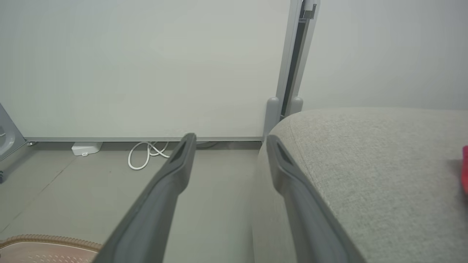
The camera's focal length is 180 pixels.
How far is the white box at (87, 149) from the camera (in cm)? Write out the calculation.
Actual size ≈ 10.1 cm
Opposite edges: (71, 149), (99, 149)
Apparent size = 99 - 71 = 28 px
Depth = focal length × actual size / apparent size = 180 × 10.1 / 28 = 64.9 cm
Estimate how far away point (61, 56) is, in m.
0.489
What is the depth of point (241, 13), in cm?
45.4
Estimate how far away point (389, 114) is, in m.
0.260
